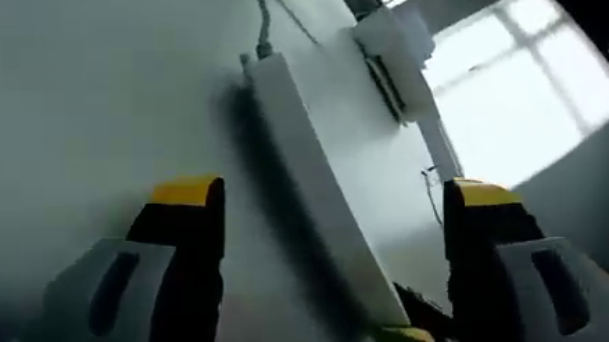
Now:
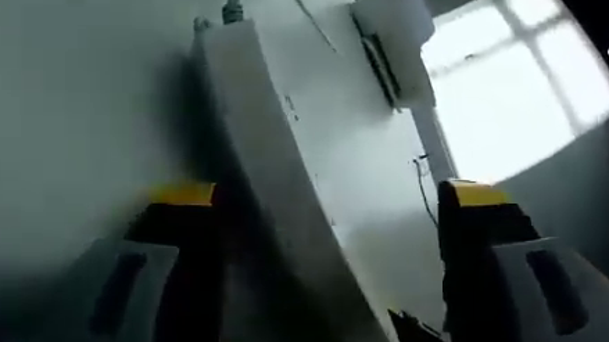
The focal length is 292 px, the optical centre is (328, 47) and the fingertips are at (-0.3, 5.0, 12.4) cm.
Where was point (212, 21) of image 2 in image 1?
[251, 57]
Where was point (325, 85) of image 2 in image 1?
[335, 106]
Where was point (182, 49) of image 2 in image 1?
[234, 81]
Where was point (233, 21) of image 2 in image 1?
[266, 56]
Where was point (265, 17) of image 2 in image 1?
[280, 47]
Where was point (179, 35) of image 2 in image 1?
[223, 69]
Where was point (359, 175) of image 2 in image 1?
[371, 189]
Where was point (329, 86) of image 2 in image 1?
[339, 107]
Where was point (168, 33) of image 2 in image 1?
[212, 69]
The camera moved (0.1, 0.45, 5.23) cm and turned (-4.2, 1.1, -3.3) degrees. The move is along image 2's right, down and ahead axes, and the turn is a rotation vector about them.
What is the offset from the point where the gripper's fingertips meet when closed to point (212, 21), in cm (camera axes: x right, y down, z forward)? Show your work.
In image 1: (251, 57)
Lens distortion: too large to triangulate
Depth by eye: about 17.9 cm
Right of the camera: about -7.5 cm
Down from the camera: about -1.7 cm
Offset = (right, down, depth) - fingertips = (-7.5, -1.7, 17.9) - (-0.3, 5.0, 12.4) = (-7.2, -6.7, 5.5) cm
Between the fingers? no
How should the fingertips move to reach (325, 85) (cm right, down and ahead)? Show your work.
In image 1: (335, 106)
Lens distortion: small
Corrected for the turn = (335, 106) rotated by (4.2, -1.1, 3.3) degrees = (327, 84)
Disparity in x = 327 - 325 = 2 px, too small to triangulate
Depth by eye: about 35.9 cm
Right of the camera = (x - centre x) * depth / focal length = (325 - 328) * 35.9 / 292 = -0.4 cm
Down from the camera = (y - centre y) * depth / focal length = (85 - 47) * 35.9 / 292 = 4.7 cm
Offset = (right, down, depth) - fingertips = (-0.4, 4.7, 35.9) - (-0.3, 5.0, 12.4) = (-0.1, -0.3, 23.5) cm
Between the fingers? no
